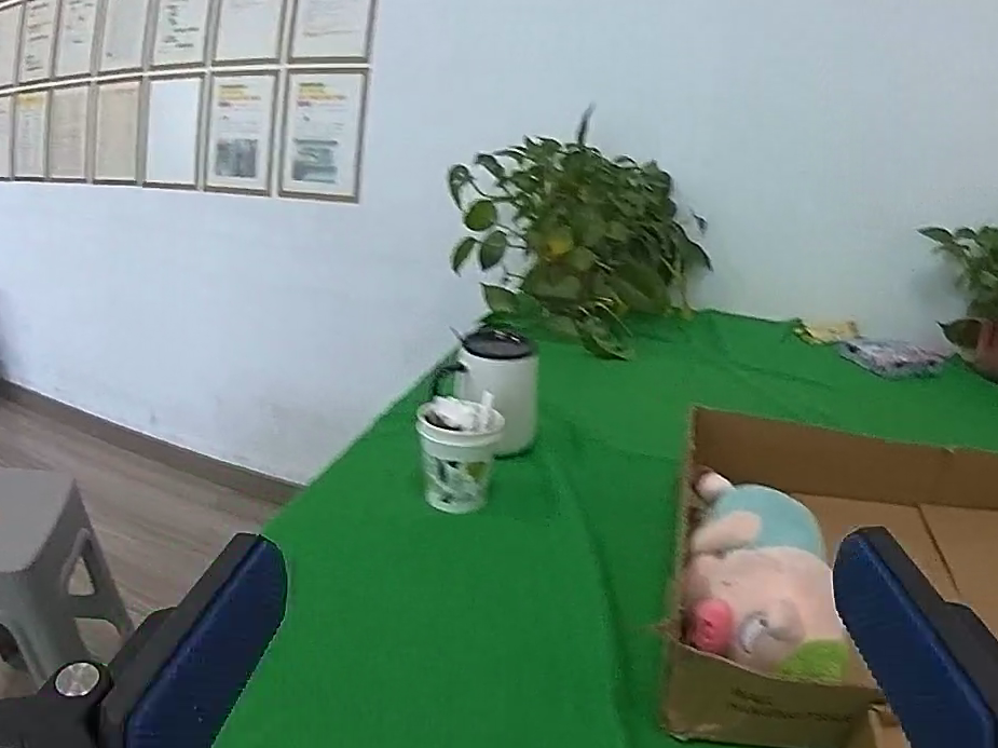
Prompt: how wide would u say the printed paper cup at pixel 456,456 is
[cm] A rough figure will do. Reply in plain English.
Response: About 7 centimetres.

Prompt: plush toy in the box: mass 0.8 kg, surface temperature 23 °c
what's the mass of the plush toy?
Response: the plush toy's mass is 0.8 kg.

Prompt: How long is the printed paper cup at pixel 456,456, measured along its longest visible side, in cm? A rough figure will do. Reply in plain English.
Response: Maybe 10 centimetres.

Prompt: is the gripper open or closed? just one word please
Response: open

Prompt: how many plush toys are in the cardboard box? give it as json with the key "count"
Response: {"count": 1}

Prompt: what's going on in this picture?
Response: a gripper is held over a table covered in green cloth, with a plush toy in a cardboard box, a couple of cups and some leafy plants against a white wall.

